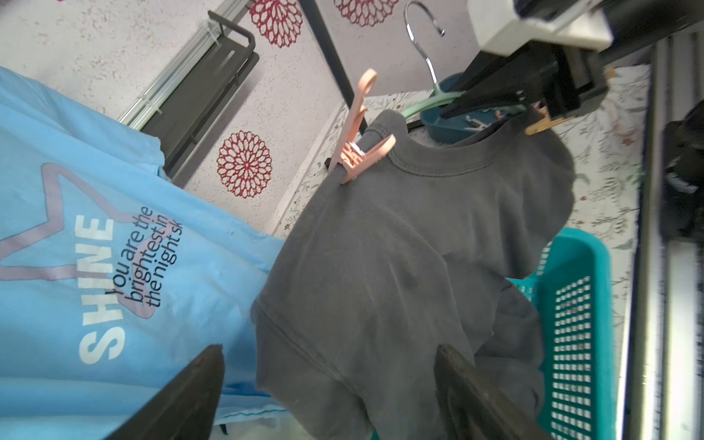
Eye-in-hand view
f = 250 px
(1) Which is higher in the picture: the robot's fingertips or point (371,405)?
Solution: the robot's fingertips
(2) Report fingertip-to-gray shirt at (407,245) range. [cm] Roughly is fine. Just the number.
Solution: 10
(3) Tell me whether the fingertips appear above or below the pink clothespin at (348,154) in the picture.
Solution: below
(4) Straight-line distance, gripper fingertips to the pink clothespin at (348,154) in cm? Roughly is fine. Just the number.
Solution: 11
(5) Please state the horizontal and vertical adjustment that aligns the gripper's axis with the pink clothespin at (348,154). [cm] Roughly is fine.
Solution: right 1, then up 5
